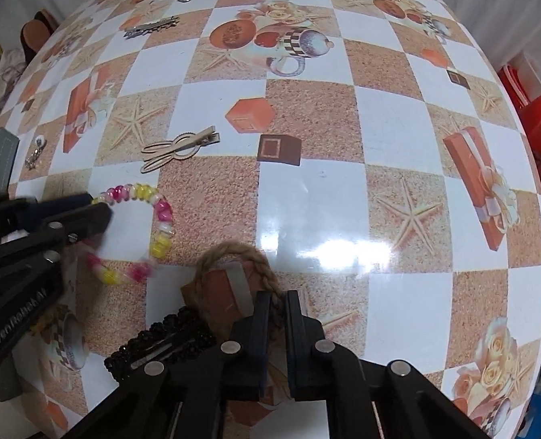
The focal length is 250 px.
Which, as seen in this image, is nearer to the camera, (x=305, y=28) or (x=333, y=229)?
(x=333, y=229)

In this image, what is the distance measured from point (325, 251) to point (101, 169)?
16.2 centimetres

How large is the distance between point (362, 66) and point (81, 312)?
278 mm

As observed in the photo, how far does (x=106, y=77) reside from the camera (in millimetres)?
172

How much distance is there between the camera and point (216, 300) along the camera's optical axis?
0.13 m

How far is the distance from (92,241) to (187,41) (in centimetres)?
18.8

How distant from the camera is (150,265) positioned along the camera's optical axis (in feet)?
0.43

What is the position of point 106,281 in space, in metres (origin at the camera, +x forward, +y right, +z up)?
(0.129, -0.104, -0.037)

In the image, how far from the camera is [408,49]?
17.1cm

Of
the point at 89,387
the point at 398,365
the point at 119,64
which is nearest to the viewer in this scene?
the point at 398,365

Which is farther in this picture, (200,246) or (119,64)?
(119,64)

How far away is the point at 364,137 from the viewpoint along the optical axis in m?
0.15

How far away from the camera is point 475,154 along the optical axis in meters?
0.14

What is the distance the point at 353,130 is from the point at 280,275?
4.04 inches

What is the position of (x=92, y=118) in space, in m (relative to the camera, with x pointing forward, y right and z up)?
(0.160, -0.153, 0.090)

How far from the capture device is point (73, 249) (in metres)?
0.13

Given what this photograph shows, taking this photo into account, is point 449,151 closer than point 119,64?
Yes

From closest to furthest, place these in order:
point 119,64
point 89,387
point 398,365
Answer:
point 398,365
point 89,387
point 119,64

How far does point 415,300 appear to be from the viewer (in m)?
0.12

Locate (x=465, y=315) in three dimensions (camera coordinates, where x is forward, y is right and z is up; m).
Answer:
(0.117, 0.129, -0.061)

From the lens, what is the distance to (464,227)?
0.13m

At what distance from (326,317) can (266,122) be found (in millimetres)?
122

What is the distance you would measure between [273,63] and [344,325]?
0.19m
